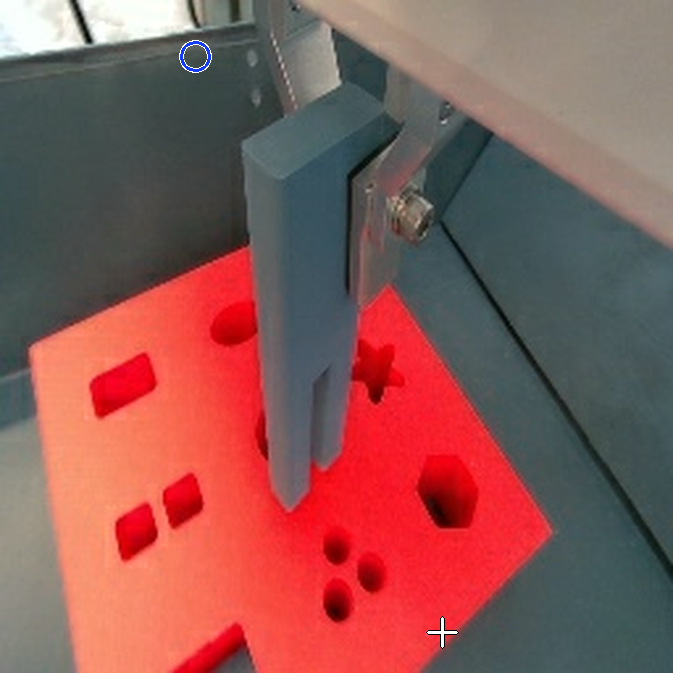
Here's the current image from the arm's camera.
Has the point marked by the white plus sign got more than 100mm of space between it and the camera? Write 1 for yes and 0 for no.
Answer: 1
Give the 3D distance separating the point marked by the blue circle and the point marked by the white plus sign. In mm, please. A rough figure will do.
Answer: 291mm.
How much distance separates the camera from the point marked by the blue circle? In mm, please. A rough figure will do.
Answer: 266mm.
